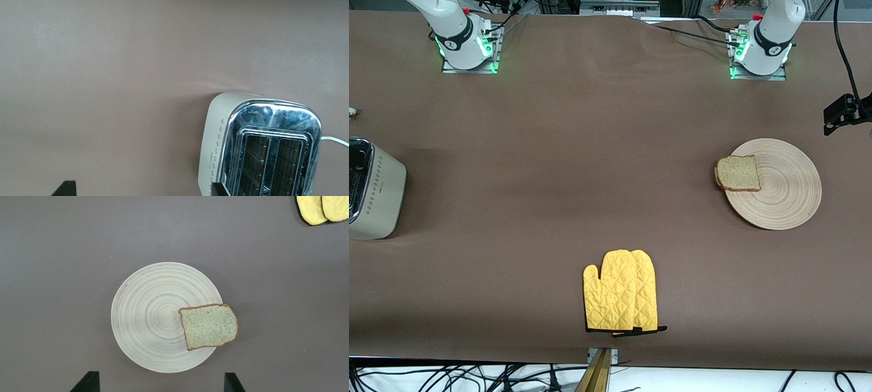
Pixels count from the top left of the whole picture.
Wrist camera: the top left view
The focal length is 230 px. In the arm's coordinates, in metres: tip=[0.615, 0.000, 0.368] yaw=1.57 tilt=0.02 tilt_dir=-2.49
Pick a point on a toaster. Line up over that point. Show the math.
Toaster: pixel (218, 138)
Spot straight below the gripper: (157, 114)
Gap right in the image ≈ 0.106 m
Gap up in the image ≈ -0.023 m
Image right, in the arm's axes = (cos(yaw), sin(yaw)) = (cos(1.57), sin(1.57)) = (0.001, 1.000)
Image up, in the arm's axes = (-sin(yaw), cos(yaw)) = (-1.000, 0.001)
Move = gap right * image right + gap up * image up = 0.106 * (0.001, 1.000) + (-0.023) * (-1.000, 0.001) = (0.023, 0.106) m
Target = tip + move = (0.615, 0.000) + (0.023, 0.106) = (0.638, 0.106) m
Distance to move = sqrt(0.023^2 + 0.106^2) = 0.108 m
Lined up to begin with (within 0.02 m)? 0.108 >= 0.02, so no
